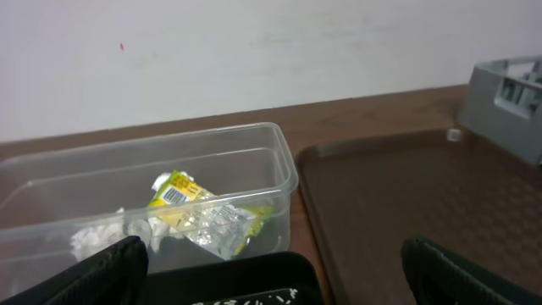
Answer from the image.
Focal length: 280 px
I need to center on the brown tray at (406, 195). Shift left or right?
right

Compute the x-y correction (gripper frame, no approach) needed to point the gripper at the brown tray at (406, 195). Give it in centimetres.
17.1 right; 13.0 down

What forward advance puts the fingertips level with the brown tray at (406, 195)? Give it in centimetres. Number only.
22.0

